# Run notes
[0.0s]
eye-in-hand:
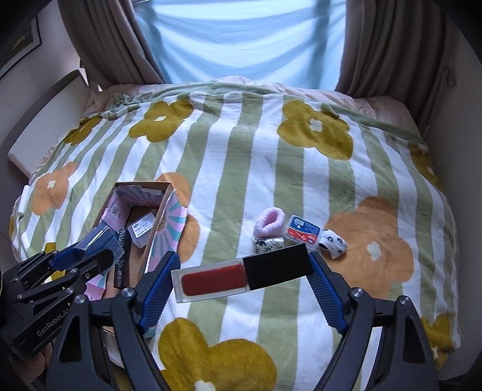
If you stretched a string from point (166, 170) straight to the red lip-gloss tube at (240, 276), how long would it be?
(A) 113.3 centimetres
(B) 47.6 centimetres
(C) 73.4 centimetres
B
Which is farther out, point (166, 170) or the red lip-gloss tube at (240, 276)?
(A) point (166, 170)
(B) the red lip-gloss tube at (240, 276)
A
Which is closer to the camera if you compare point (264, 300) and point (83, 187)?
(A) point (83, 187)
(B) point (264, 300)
B
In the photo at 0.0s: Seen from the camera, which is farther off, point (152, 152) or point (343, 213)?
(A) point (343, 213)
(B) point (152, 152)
B
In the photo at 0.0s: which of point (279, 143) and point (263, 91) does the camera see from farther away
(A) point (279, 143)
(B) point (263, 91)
B
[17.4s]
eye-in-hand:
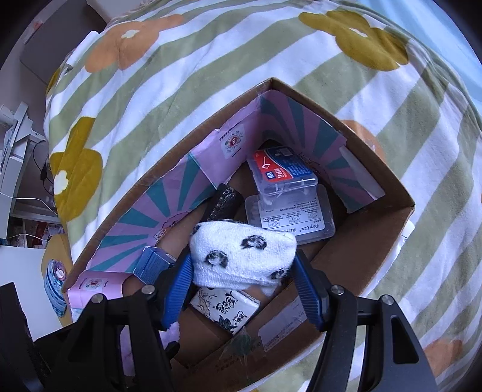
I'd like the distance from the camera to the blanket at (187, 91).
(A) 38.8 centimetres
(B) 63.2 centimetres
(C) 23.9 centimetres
C
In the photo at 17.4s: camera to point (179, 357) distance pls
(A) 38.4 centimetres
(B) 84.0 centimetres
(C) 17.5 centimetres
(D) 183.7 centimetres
C
